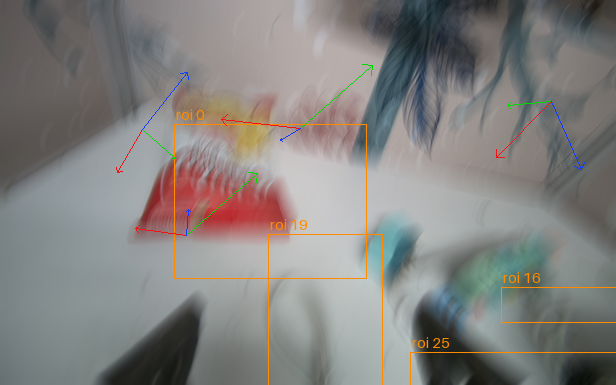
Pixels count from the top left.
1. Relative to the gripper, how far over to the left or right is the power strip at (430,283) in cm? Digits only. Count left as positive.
-15.1
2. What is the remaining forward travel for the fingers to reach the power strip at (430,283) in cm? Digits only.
12.1
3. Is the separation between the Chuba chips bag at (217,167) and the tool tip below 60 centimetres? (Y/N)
Y
